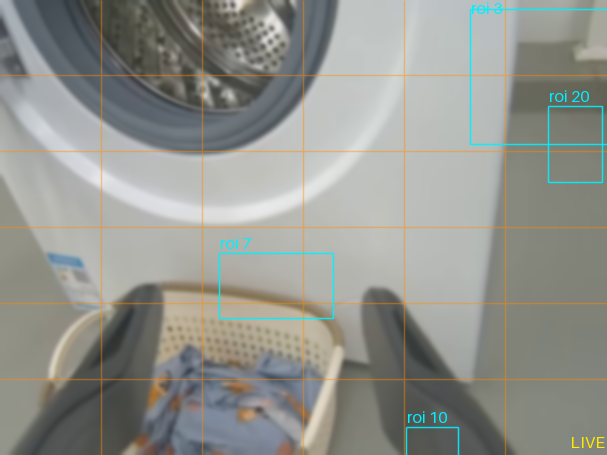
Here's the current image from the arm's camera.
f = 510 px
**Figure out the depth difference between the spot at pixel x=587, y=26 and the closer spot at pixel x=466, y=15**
72.1 cm

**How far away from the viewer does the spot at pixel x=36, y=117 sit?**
52.6 cm

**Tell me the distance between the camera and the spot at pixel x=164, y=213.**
54.1 cm

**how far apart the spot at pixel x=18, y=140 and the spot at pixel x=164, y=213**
19.3 cm

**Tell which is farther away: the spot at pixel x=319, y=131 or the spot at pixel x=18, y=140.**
the spot at pixel x=18, y=140

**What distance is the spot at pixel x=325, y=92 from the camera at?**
41.8 cm

